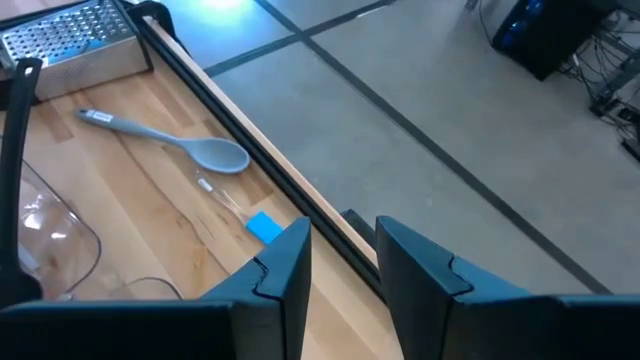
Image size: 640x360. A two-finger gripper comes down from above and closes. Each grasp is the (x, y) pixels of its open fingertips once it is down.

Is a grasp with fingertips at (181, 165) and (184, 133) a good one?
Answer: Yes

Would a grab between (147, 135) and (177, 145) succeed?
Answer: No

